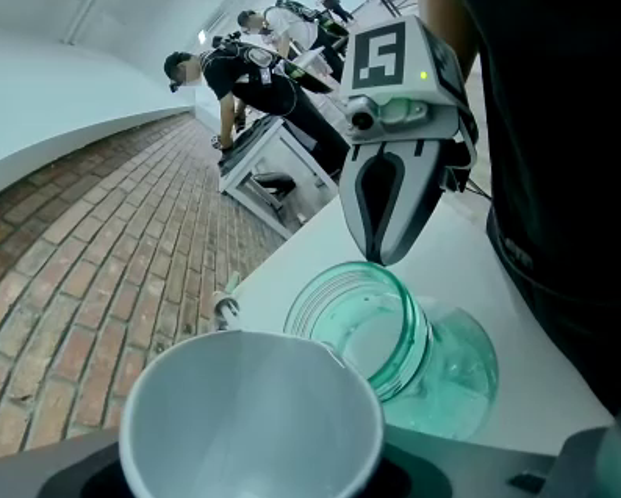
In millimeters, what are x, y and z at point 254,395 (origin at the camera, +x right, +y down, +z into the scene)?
(-22, 63, 86)

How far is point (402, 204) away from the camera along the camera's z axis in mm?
158

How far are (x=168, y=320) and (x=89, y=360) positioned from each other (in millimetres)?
233

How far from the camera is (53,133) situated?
40.9cm

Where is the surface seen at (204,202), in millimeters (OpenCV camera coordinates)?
(-565, -274, 1221)

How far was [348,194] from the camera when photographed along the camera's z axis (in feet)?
0.627

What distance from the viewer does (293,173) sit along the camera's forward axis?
2.705 m

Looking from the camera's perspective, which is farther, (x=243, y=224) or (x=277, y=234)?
(x=277, y=234)

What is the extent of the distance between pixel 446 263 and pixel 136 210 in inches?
35.49

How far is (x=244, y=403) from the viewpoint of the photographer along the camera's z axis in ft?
0.276

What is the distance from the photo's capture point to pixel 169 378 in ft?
0.234

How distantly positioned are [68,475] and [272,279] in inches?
21.86

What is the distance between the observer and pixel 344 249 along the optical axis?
1.610 feet

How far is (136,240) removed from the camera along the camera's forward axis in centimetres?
61.0

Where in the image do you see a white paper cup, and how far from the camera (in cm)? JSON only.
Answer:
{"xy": [251, 439], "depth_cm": 7.8}

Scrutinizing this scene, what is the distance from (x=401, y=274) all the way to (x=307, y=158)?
144.1 cm

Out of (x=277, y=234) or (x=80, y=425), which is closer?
(x=80, y=425)

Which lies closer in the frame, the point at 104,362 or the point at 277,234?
the point at 104,362
